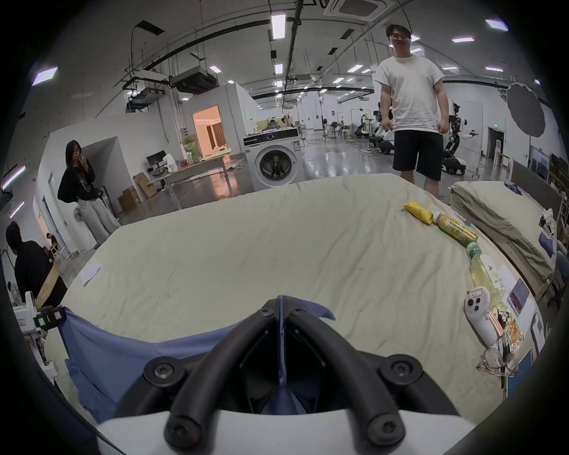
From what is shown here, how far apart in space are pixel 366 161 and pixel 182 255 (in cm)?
391.0

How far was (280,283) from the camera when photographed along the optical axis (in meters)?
0.355

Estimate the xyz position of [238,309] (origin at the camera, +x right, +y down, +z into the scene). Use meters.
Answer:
(-0.097, 0.169, 0.314)

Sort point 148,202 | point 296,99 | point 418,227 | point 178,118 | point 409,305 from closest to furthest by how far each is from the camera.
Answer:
point 409,305
point 418,227
point 148,202
point 178,118
point 296,99

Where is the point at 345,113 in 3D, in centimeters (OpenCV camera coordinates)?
(273.3, -520.3, 616.8)

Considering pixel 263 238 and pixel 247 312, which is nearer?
pixel 247 312

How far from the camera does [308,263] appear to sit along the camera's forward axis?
0.391 meters

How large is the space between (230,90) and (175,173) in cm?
556.0

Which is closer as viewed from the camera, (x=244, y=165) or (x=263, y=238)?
(x=263, y=238)

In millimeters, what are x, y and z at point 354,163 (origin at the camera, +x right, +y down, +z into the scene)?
(1523, -1407, 3304)

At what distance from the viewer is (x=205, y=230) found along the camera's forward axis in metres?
0.613

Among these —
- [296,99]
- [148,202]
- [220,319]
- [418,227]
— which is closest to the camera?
[220,319]

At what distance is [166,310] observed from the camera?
1.039 feet

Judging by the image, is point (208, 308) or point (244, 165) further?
point (244, 165)

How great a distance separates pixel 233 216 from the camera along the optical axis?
0.667m

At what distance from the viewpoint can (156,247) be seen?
569 millimetres

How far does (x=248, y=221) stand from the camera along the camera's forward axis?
609 millimetres

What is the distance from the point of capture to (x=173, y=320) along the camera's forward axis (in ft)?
0.967

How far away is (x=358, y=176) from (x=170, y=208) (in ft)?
10.792

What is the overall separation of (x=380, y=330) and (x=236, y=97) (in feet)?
23.121

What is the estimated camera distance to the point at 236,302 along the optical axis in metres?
0.329

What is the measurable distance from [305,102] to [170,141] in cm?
587.0

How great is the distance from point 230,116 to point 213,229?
645.0cm
